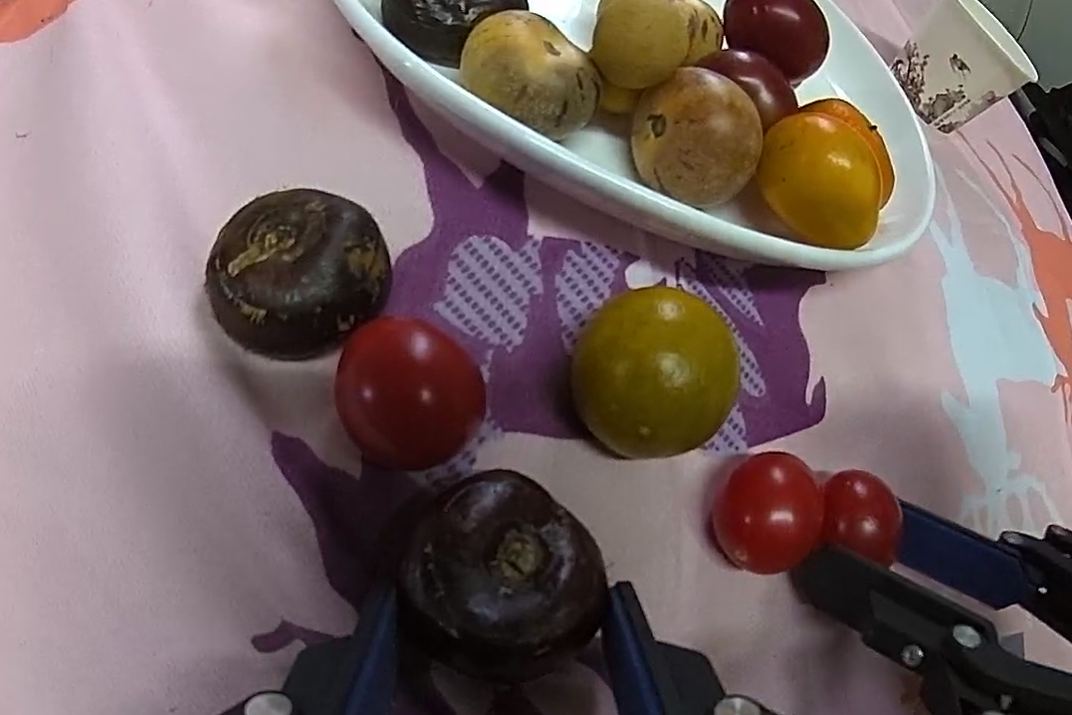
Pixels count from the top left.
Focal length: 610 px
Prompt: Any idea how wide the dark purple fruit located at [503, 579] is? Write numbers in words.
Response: four centimetres

